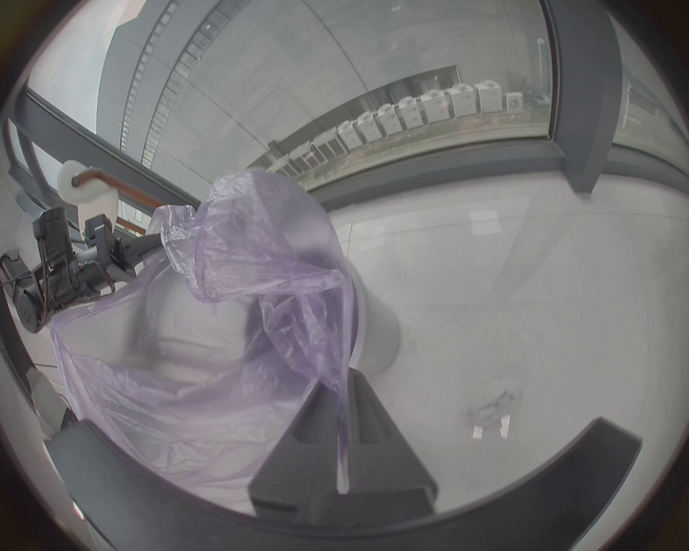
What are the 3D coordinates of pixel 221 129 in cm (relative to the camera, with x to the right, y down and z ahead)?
(-37.5, -44.9, 41.6)

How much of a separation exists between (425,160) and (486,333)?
45.3 cm

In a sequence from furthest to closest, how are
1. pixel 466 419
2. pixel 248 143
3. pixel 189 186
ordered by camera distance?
pixel 189 186, pixel 248 143, pixel 466 419

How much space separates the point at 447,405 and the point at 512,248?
0.343 meters

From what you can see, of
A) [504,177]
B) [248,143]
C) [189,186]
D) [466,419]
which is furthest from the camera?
[189,186]

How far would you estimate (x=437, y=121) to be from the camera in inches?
13.68

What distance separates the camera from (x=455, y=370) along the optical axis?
0.296m

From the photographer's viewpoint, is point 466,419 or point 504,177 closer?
point 466,419

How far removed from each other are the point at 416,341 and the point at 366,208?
0.406 m

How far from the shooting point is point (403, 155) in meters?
0.460

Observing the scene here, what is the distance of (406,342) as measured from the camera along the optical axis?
1.210 feet

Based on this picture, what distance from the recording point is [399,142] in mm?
427

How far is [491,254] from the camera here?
0.330 m

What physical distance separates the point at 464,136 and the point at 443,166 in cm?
10.3

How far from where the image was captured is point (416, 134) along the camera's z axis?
394mm

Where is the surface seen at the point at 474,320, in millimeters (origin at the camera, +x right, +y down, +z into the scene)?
(253, 87, 311)

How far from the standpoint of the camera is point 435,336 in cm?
34.2

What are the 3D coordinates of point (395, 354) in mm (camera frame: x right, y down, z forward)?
(110, 168, 370)

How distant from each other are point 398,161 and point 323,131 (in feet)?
0.765

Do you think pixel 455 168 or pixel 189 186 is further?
pixel 189 186

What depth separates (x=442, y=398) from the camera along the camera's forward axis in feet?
0.943

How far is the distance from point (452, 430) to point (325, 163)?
755 mm

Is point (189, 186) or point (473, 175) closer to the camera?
point (473, 175)
